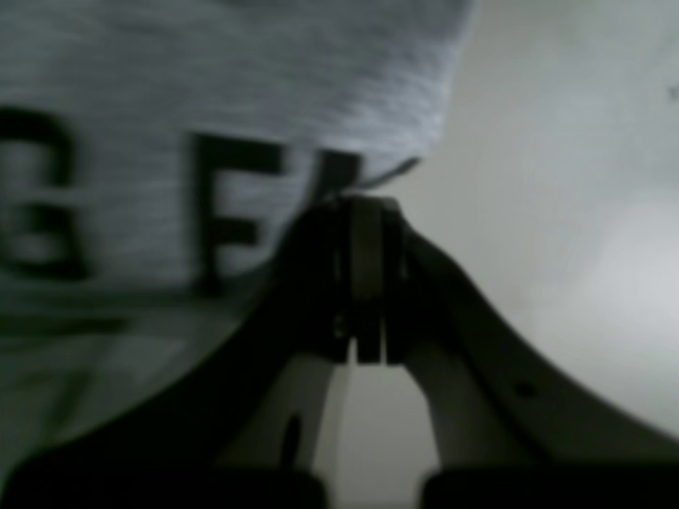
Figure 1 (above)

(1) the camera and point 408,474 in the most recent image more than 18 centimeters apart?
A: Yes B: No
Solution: B
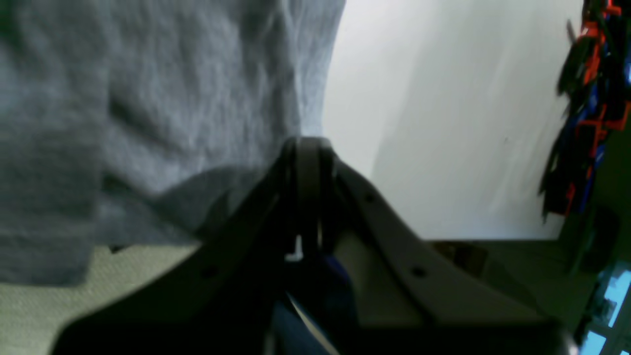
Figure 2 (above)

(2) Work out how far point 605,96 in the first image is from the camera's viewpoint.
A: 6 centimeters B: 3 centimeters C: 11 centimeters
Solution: C
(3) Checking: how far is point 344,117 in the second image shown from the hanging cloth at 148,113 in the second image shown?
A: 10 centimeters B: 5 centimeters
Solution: A
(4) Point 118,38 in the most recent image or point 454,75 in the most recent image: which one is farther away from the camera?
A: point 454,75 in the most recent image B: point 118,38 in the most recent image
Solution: A
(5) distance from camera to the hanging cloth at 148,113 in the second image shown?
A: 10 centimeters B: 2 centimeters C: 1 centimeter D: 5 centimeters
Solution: A
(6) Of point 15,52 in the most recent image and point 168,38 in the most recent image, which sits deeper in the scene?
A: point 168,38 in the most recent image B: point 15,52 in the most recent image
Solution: A
